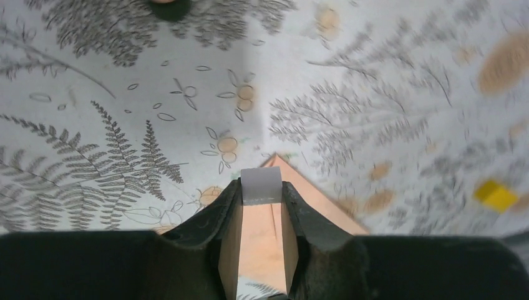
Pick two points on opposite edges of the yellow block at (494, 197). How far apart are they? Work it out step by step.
True size ≈ 2.7 cm
Endpoints: (488, 206), (503, 185)
Size in pixels = √((503 − 488)² + (206 − 185)²) = 26 px
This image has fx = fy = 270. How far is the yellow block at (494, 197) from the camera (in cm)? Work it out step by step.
Distance = focal length × true size / size in pixels = 270 × 2.7 / 26 = 28.0 cm
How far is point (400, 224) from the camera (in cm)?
27.6
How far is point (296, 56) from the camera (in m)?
0.155
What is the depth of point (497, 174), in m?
0.273
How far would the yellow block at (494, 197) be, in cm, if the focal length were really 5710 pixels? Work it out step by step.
Distance = focal length × true size / size in pixels = 5710 × 2.7 / 26 = 593.0 cm
